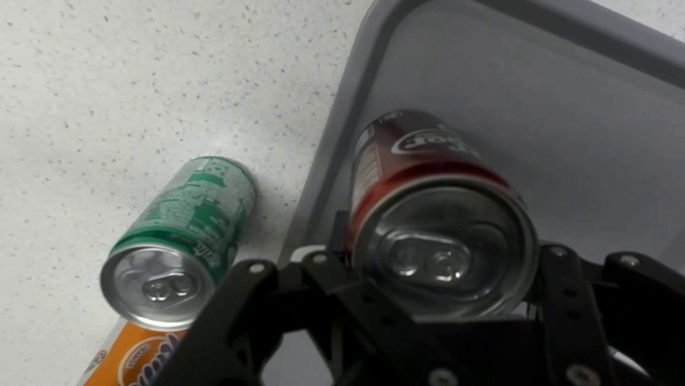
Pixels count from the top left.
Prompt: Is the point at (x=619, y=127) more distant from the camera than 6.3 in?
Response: Yes.

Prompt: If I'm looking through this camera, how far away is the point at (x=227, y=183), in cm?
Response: 24 cm.

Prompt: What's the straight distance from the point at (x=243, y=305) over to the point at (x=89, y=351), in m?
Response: 0.35 m.

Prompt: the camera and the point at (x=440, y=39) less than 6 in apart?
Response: No.

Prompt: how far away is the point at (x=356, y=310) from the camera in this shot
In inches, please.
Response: 4 in.

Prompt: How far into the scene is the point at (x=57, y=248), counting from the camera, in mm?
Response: 299 mm.

